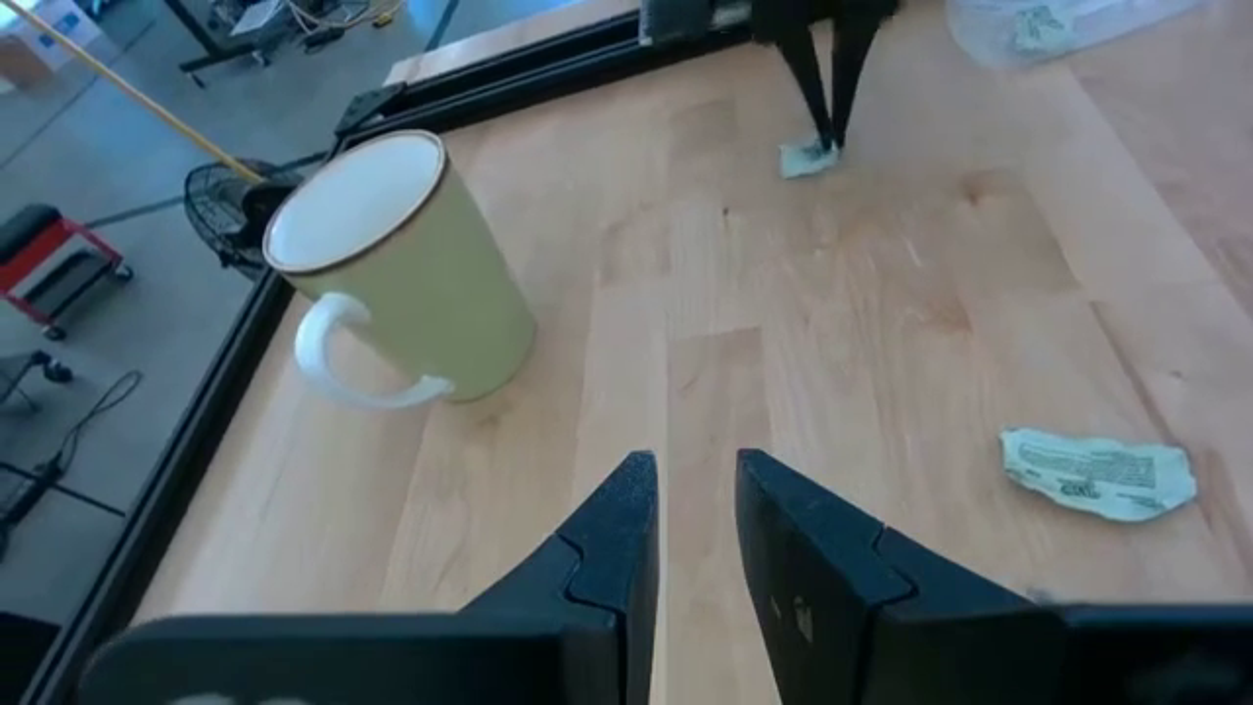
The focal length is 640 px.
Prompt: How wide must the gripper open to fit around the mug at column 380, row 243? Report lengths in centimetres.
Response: 9.8 cm

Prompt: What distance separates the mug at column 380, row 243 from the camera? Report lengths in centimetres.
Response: 26.1 cm

